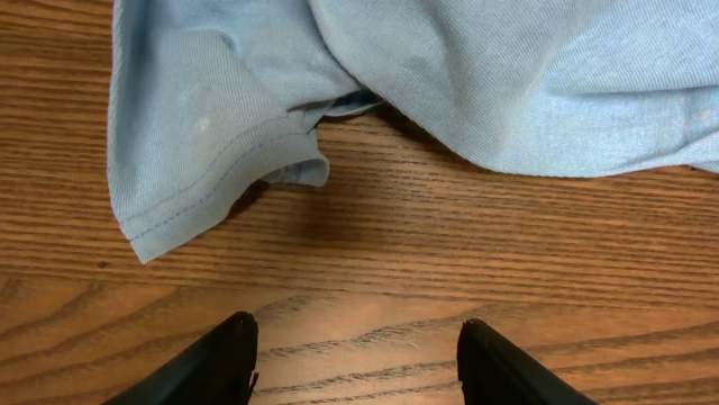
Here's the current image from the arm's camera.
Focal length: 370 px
> whats the distance gripper tips -> the cloth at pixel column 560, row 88
Tell me briefly.
The fingertips are 10.8 cm from the cloth.
